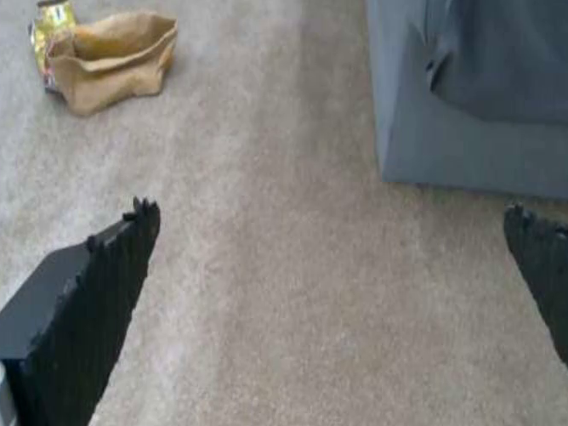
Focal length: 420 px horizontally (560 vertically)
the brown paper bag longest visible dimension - 0.174 m.
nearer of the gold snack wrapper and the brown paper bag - The brown paper bag.
